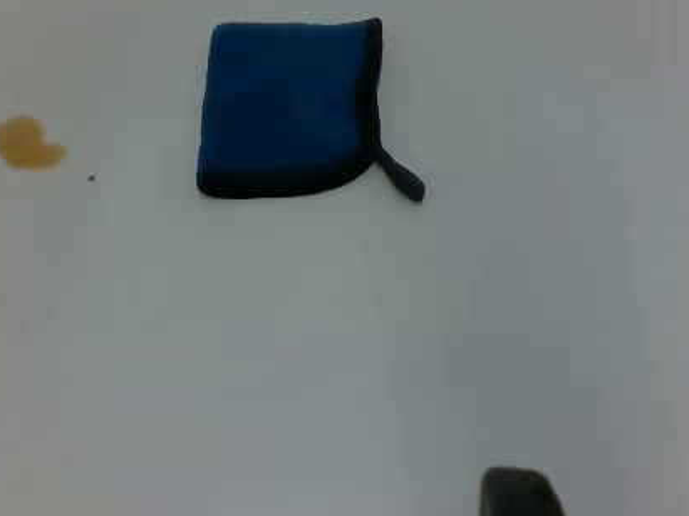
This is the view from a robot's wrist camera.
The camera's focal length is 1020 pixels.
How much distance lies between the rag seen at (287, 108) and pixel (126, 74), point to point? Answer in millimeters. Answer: 114 millimeters.
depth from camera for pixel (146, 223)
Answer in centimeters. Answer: 57.9 centimeters.
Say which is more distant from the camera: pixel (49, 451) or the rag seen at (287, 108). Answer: The rag seen at (287, 108).
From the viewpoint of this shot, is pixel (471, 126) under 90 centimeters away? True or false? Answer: True.
